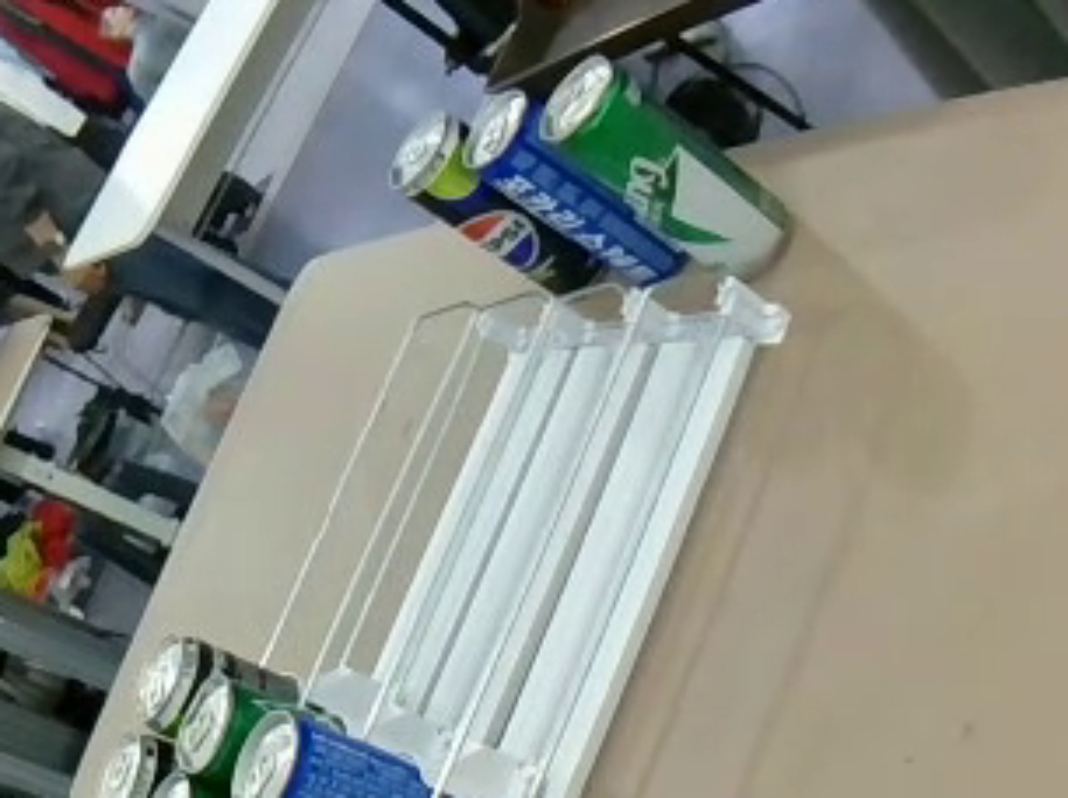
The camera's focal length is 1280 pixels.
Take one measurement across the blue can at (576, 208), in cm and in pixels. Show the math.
Actual span ≈ 13.5 cm
Edges: (479, 113), (652, 282)
Span in the image = √((652 − 479)² + (282 − 113)²) = 242 px
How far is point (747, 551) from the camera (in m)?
0.559
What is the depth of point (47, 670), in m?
3.076
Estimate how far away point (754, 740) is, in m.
0.510
